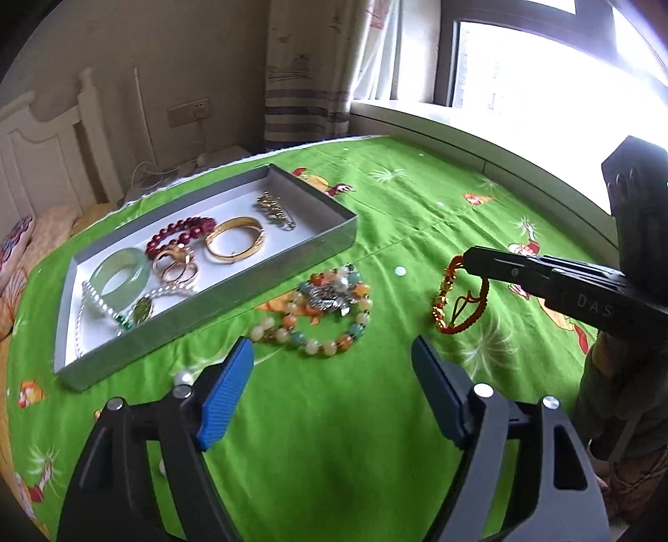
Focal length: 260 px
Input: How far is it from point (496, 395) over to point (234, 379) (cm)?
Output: Around 9.3 cm
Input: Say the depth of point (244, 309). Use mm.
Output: Around 185 mm
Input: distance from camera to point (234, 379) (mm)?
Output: Around 87 mm
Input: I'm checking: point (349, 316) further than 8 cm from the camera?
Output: Yes
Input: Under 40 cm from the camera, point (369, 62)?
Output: No
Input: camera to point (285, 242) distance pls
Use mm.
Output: Around 240 mm
